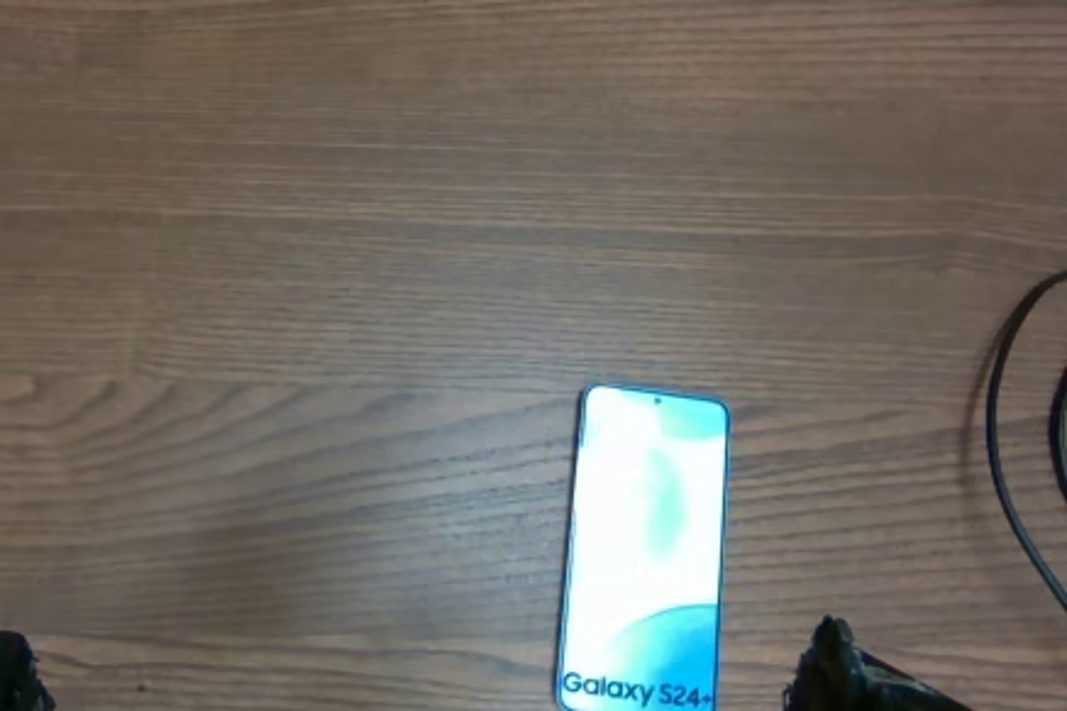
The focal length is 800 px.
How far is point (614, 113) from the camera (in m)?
0.44
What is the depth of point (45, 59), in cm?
42.9
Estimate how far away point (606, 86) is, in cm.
44.7
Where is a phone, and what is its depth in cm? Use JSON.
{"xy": [653, 458], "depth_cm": 39.3}
